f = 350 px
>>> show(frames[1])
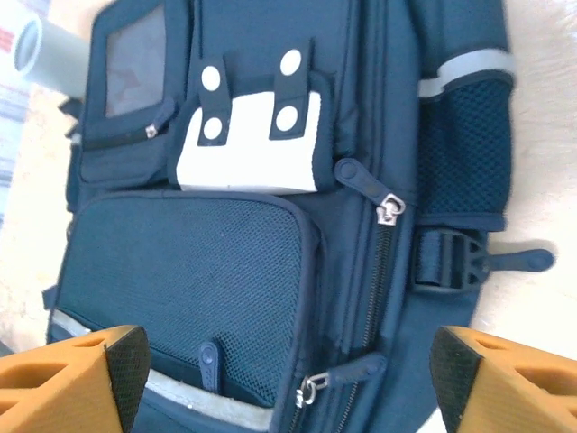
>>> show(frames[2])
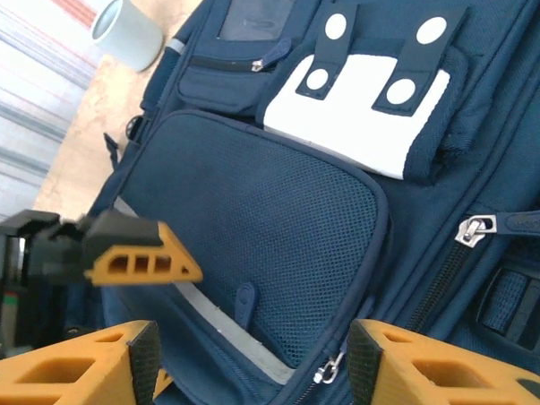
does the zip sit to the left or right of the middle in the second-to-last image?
left
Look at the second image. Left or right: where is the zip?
right
